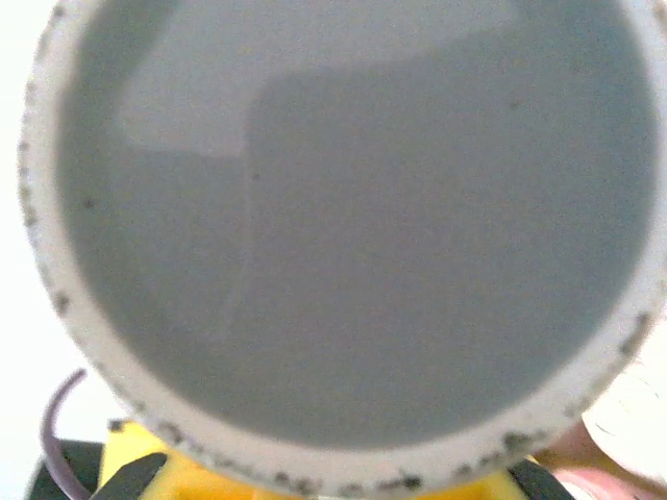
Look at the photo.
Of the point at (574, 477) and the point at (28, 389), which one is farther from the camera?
point at (28, 389)

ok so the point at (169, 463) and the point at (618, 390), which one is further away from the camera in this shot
point at (618, 390)

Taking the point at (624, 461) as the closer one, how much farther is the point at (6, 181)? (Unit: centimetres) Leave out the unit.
19.7

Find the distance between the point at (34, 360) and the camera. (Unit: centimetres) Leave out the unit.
51.0

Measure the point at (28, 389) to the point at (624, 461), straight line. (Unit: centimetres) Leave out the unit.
62.6

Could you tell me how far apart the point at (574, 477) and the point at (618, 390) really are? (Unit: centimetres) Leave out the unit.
7.0

